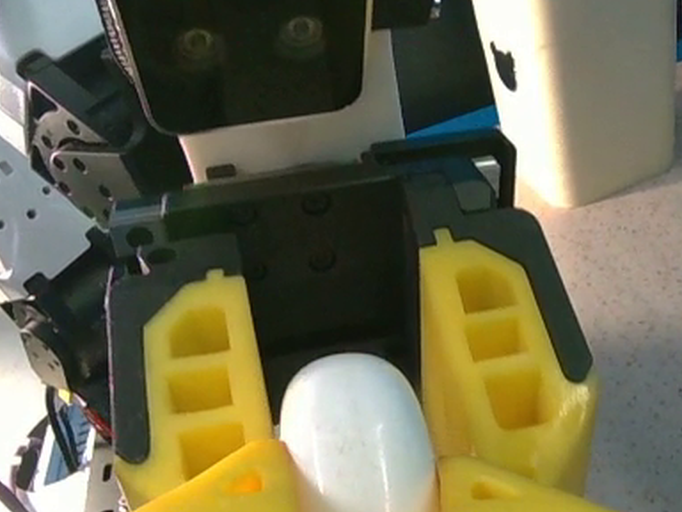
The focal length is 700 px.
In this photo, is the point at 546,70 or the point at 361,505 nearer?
the point at 361,505

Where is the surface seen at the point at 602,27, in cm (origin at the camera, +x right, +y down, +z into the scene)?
(19.1, -16.7, 49.4)

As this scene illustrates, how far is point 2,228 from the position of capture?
1.319ft

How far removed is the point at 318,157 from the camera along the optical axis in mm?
168

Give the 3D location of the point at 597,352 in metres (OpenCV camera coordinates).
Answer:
(0.168, 0.063, 0.451)

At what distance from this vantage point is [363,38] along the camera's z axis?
12.4 centimetres

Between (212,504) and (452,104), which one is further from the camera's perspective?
(452,104)

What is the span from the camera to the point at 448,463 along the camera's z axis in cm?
8.6

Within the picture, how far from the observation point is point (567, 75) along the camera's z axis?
1.674 feet

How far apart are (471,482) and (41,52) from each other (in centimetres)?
24.9

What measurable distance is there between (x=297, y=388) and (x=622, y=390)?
38.1cm

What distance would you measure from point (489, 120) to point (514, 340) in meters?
0.674

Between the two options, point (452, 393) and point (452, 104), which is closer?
point (452, 393)

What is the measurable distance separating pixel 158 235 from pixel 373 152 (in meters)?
0.054

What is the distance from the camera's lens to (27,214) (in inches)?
16.28

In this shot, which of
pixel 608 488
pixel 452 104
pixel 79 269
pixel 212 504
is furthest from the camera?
pixel 452 104

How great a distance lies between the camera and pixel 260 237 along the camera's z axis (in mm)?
157

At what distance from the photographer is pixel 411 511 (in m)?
0.080

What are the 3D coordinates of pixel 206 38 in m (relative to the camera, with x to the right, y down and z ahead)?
(-0.023, -0.037, 0.117)

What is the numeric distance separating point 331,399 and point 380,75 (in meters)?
0.092

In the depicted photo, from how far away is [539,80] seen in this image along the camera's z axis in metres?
0.522

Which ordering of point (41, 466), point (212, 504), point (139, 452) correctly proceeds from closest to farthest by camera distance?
point (212, 504) < point (139, 452) < point (41, 466)

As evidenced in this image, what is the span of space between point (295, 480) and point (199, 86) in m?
0.074
